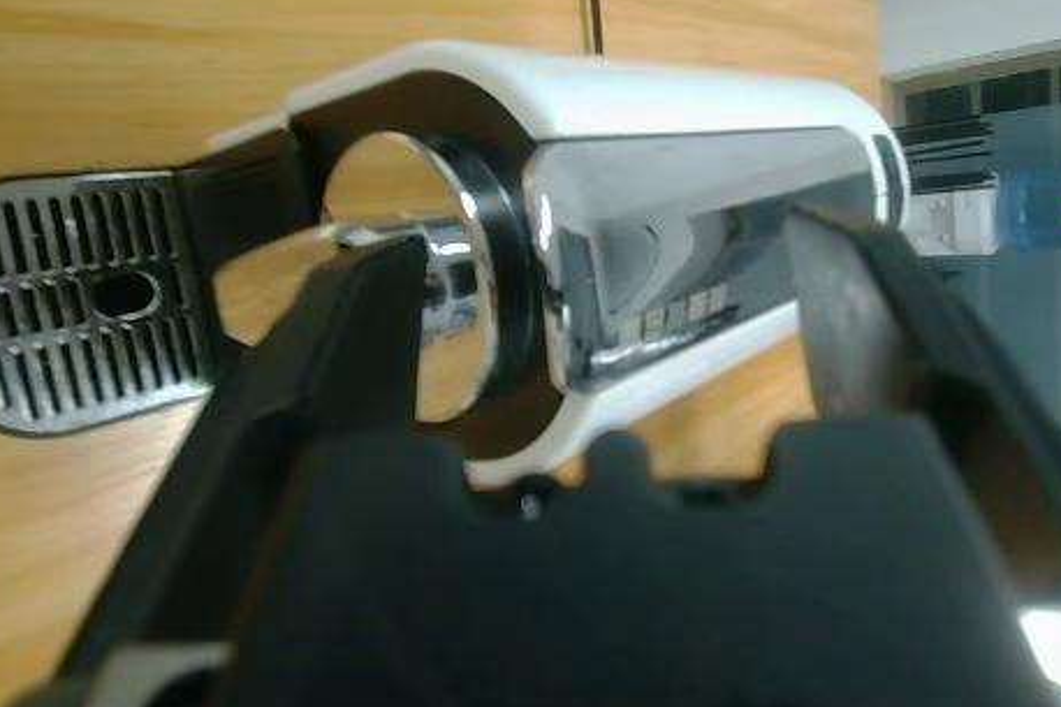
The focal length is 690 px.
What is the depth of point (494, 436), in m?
0.159
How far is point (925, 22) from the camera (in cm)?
208.0
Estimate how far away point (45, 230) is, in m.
0.218
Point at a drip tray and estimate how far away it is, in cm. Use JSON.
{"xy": [59, 297], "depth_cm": 22.1}
